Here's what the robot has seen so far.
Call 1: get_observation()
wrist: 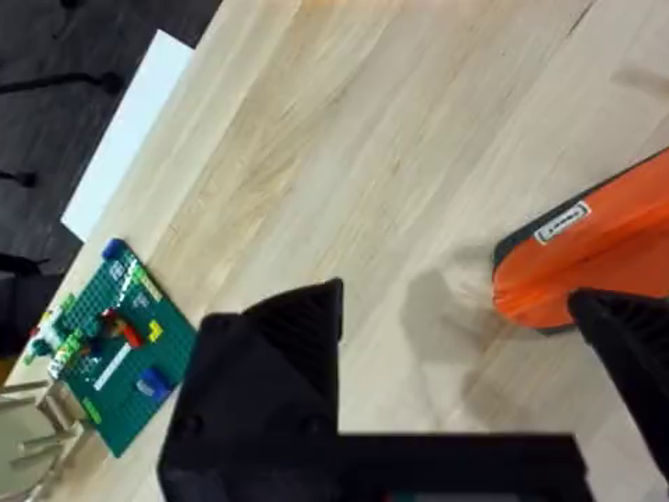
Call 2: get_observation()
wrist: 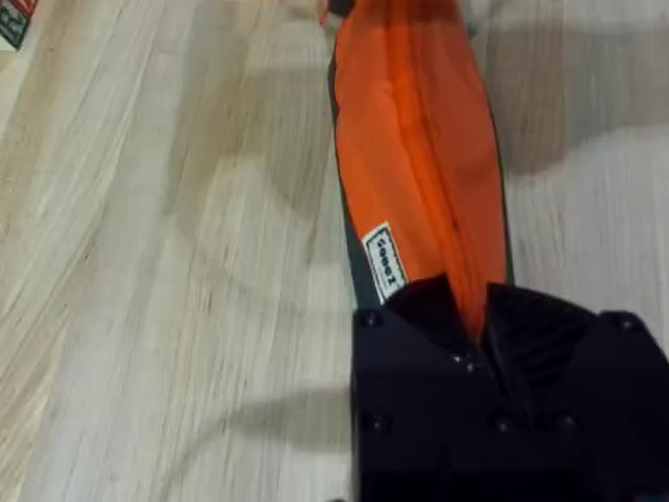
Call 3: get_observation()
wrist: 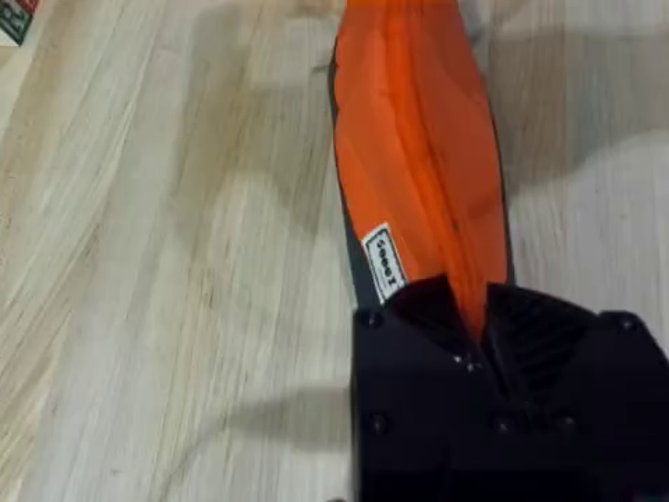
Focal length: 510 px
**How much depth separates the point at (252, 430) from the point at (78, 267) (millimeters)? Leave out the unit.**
49

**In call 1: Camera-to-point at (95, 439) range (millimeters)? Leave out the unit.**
553

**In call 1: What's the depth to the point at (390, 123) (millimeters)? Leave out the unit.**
439

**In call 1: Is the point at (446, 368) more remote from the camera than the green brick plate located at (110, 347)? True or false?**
false

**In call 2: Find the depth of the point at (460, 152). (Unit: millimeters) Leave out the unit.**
216

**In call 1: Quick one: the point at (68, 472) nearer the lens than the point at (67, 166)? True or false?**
true

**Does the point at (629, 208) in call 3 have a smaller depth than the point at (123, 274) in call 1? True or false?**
true

